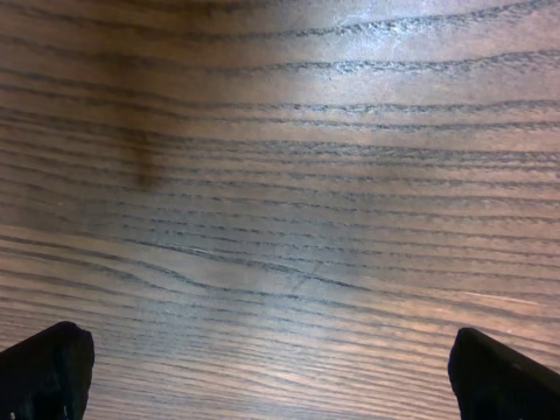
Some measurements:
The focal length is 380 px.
Input: Looking at this photo, is the spot at pixel (x=404, y=393) farther from the camera than the spot at pixel (x=389, y=278)?
Output: Yes.
Input: Need depth of the spot at pixel (x=377, y=82) from the camera. Use a full sentence.
Output: The distance from the camera to the spot at pixel (x=377, y=82) is 11.1 centimeters.
Input: Please determine how far apart the spot at pixel (x=153, y=376) and the spot at pixel (x=377, y=82) are. Use a full sentence.
Output: The vector from the spot at pixel (x=153, y=376) to the spot at pixel (x=377, y=82) has a length of 14.3 centimeters.
Input: How far away from the viewer does the spot at pixel (x=153, y=376) sit? Use a full sentence.
Output: Relative to the camera, the spot at pixel (x=153, y=376) sits at a depth of 15.8 centimeters.
Input: If you measured from the camera, would the spot at pixel (x=545, y=403) or the spot at pixel (x=475, y=378) be closer? Use a full sentence.
Output: From the camera's viewpoint, the closer of the spot at pixel (x=545, y=403) and the spot at pixel (x=475, y=378) is the spot at pixel (x=545, y=403).
Input: Say whether the spot at pixel (x=207, y=249) is located less than 27 centimeters from the camera that shot this.
Output: Yes.
